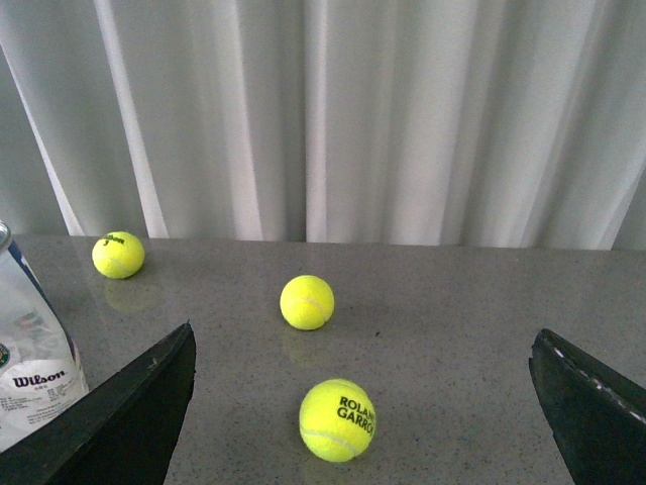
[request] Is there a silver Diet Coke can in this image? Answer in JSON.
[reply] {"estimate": false}
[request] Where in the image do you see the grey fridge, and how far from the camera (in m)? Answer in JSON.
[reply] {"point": null, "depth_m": null}
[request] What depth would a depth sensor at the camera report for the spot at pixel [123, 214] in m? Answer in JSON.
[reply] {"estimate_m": 0.719}
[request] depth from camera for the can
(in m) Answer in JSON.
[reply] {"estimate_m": 0.279}
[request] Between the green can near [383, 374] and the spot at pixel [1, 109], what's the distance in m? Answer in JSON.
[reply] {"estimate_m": null}
